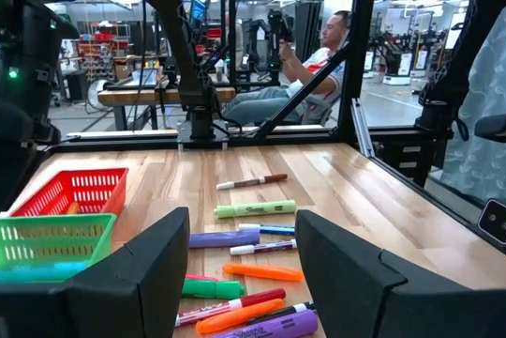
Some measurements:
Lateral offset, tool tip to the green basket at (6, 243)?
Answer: left 26.4 cm
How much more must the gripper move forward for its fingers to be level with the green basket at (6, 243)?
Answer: 20.6 cm
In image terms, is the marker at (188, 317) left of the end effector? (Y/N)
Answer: Y
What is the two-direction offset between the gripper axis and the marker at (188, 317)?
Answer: left 4.1 cm, down 16.7 cm
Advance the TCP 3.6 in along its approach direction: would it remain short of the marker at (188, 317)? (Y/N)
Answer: Y
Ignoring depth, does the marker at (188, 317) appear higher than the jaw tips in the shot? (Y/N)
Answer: N
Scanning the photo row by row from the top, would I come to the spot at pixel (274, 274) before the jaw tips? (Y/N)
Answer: N
